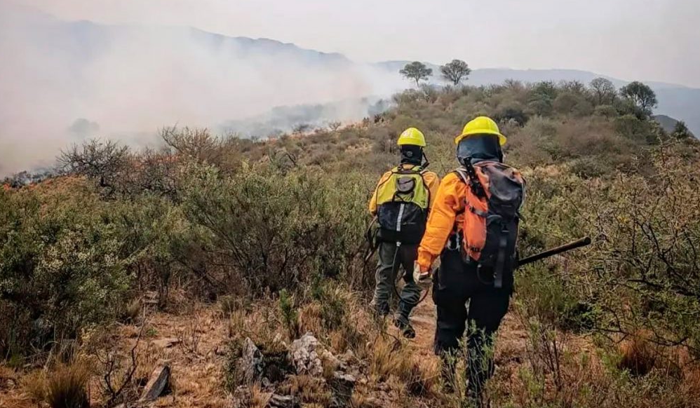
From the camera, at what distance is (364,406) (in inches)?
111

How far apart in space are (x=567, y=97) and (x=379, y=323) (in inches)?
1190

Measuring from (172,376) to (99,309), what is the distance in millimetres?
980

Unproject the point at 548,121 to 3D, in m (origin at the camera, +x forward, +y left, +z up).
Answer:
(24.21, -11.51, 4.79)

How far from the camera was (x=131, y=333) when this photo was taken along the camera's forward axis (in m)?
3.85

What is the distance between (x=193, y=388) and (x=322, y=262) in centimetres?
228

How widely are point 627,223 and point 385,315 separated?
2.34 meters

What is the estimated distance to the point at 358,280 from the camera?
16.8 feet

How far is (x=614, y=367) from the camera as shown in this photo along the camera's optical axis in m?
2.27

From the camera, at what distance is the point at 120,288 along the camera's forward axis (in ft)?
12.2

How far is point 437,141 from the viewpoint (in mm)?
18116

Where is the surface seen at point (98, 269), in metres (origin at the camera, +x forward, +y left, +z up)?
(3.56, 2.14, -0.56)

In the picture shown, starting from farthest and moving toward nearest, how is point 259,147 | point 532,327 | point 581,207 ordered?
point 259,147
point 581,207
point 532,327

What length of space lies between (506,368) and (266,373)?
1.91 meters

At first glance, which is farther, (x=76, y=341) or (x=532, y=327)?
(x=76, y=341)

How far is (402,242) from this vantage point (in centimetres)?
427

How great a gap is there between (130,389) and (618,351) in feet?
11.2

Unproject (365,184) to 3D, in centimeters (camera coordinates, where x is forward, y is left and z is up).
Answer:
(798, -29, 37)

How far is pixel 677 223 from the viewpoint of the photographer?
2769mm

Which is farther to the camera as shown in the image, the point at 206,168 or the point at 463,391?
the point at 206,168

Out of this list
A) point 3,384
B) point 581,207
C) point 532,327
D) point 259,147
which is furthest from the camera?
point 259,147

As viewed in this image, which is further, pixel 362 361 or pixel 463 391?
pixel 362 361

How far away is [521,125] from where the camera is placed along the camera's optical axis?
2713cm
